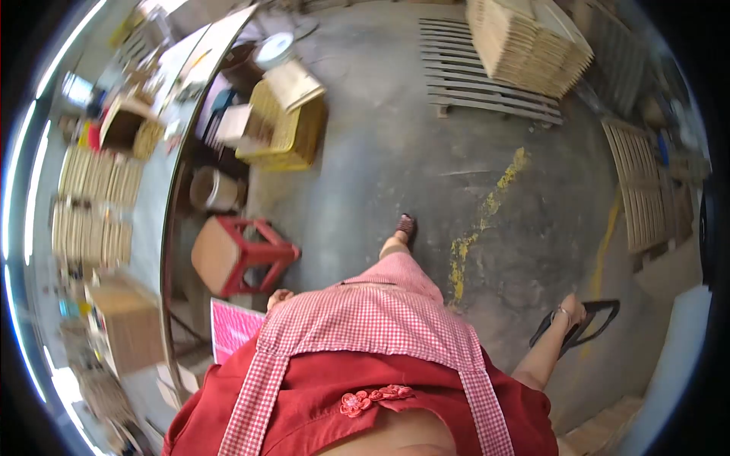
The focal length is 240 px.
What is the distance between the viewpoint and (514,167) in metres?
1.18

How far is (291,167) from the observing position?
53.04 inches

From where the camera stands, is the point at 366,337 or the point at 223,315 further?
the point at 223,315

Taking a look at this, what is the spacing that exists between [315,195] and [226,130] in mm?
657

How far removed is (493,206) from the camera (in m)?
1.21

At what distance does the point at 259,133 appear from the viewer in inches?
41.68

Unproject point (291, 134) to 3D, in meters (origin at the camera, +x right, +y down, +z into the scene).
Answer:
(-0.370, -0.518, 1.134)

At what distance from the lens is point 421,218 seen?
126.2cm

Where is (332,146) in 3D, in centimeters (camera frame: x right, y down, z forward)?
(-17.0, -52.2, 136.8)

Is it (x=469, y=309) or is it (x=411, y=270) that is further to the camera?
(x=469, y=309)

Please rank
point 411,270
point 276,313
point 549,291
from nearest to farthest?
point 276,313
point 411,270
point 549,291

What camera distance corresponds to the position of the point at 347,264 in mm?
1359

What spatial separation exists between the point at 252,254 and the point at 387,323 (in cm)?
91.6

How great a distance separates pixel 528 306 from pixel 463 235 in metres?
0.65

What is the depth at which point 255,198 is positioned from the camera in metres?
1.42

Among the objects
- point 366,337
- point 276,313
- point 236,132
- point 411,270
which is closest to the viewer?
point 366,337

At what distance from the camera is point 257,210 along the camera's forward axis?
142.2cm

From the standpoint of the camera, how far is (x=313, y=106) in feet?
4.39

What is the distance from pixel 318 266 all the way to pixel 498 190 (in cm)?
118.5

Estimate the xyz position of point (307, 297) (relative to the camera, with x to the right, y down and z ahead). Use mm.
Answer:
(-64, 79, 268)

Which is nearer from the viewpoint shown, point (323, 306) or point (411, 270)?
point (323, 306)

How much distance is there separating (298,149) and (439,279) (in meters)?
1.11

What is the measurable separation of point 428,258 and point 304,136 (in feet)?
3.38
